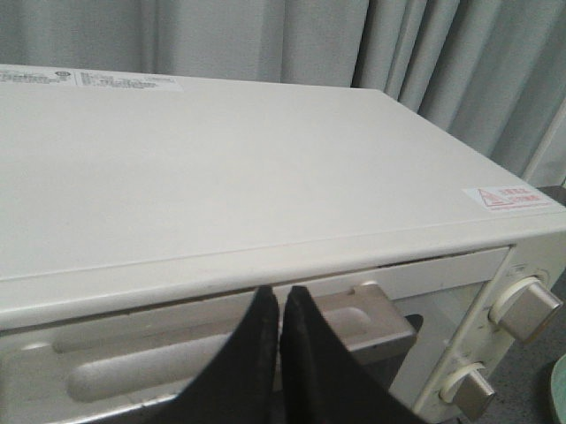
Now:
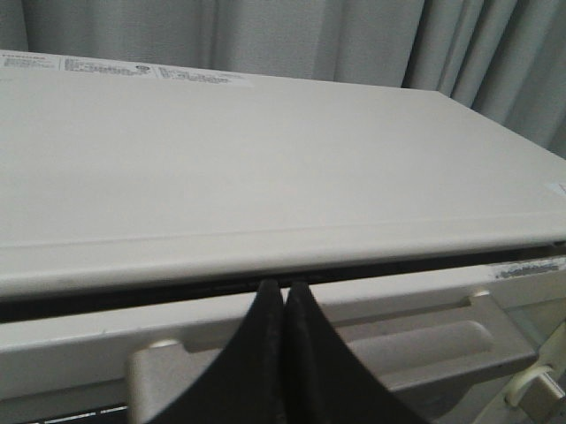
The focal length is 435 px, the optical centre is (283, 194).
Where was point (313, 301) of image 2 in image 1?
on the gripper
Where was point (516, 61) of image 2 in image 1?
[447, 90]
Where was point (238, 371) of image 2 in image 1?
on the gripper
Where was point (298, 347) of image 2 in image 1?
on the gripper
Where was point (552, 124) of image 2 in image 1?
[488, 145]
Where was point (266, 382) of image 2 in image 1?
on the gripper
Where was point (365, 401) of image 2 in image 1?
on the gripper
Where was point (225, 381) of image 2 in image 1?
on the gripper
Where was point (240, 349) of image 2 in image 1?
on the gripper
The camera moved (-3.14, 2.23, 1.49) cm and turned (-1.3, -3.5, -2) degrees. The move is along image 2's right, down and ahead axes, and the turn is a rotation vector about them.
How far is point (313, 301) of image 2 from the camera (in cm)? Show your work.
Match in image 1: it moves with the camera, so can't triangulate
Estimated depth: about 10.0 cm
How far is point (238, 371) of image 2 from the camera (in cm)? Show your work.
Match in image 1: it moves with the camera, so can't triangulate
Estimated depth: about 7.4 cm
